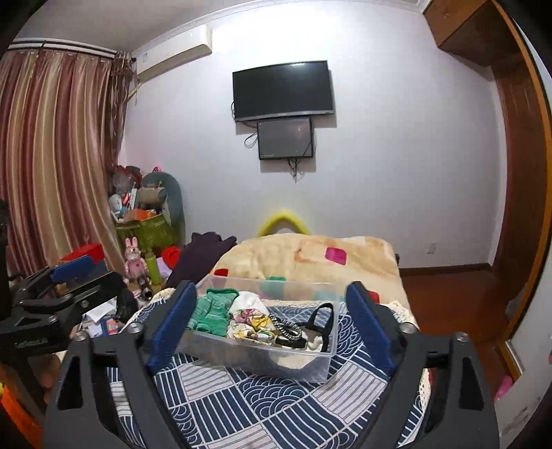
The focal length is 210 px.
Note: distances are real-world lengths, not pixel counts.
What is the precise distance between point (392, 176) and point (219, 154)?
133.4cm

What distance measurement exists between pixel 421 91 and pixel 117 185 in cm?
275.4

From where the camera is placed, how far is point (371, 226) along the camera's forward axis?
4.910 ft

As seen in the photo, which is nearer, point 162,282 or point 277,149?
point 162,282

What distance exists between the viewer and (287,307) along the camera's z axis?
1.290ft

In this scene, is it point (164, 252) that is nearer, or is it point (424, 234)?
point (164, 252)

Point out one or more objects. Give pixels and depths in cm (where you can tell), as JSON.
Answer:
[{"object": "bin", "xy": [262, 359], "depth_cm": 23.2}, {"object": "black strap", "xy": [321, 321]}]

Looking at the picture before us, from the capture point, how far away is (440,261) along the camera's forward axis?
142.3cm

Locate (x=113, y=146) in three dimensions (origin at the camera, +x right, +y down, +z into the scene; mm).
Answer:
(-1565, -837, 1601)

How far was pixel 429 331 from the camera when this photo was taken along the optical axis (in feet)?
3.067

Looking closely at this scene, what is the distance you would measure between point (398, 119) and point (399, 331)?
165.9 cm

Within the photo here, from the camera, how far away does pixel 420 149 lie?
1.215 metres

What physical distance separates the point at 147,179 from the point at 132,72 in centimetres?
127.5

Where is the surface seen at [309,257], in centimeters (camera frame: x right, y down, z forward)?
(15.0, 10.3, 78.1)

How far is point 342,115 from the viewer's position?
129.8 centimetres

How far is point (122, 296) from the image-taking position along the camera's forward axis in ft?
2.244

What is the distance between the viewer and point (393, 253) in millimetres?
789

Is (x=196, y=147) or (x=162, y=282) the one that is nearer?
(x=162, y=282)
